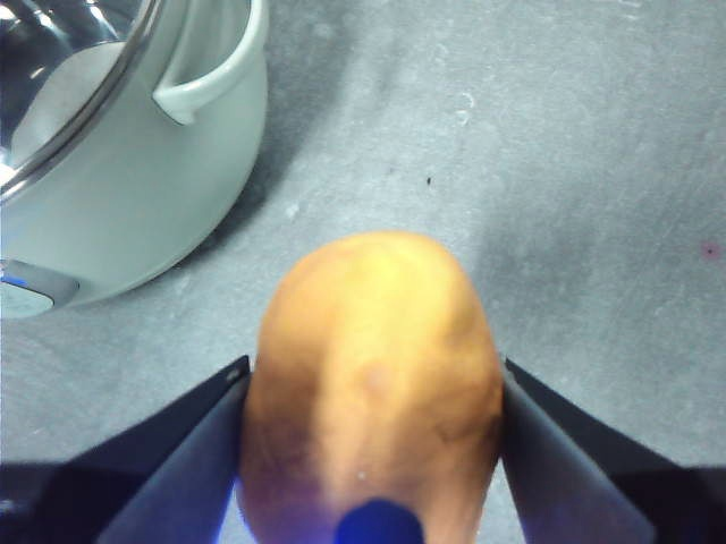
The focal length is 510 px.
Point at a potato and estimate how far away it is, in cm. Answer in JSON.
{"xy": [372, 374], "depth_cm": 9.0}
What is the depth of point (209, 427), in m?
0.097
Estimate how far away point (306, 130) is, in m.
0.332
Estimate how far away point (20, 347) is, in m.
0.325
